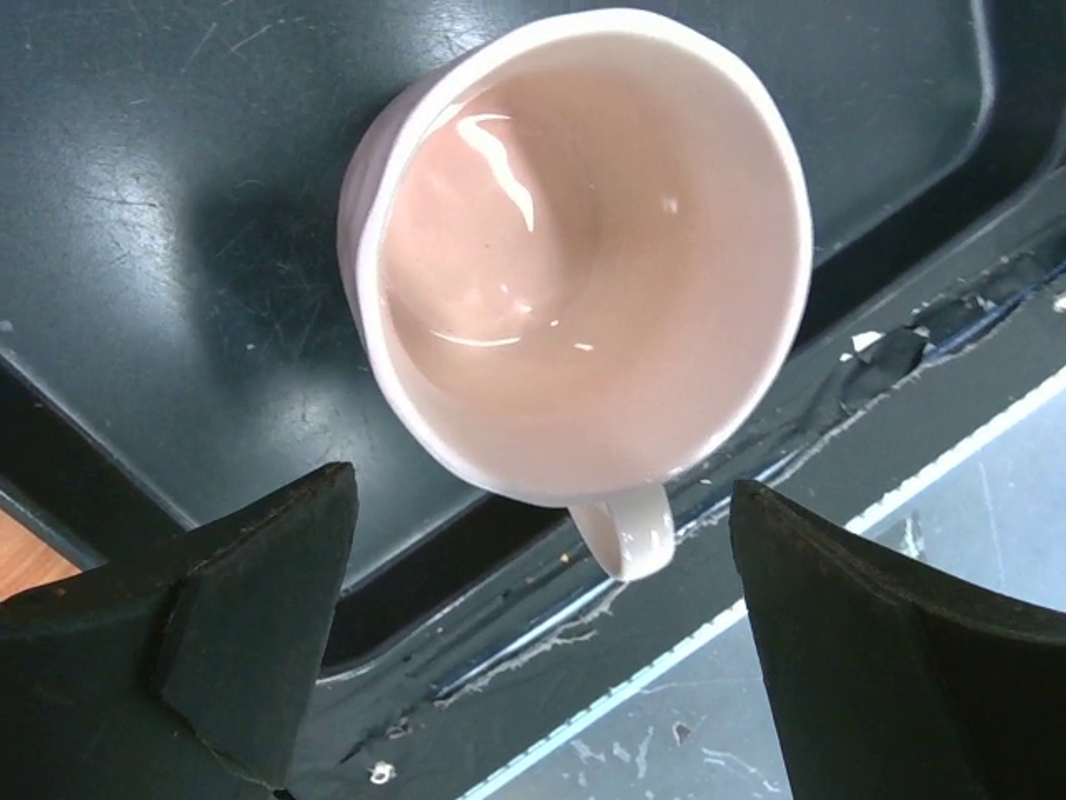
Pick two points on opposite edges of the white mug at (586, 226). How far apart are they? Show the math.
Actual span: about 8.2 cm
Opposite edges: (448, 467), (697, 34)
Span in the image = sqrt((697 - 448)^2 + (467 - 34)^2) = 499 px
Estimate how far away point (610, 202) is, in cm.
17.9
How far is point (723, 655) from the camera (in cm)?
29.6
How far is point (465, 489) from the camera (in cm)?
22.2
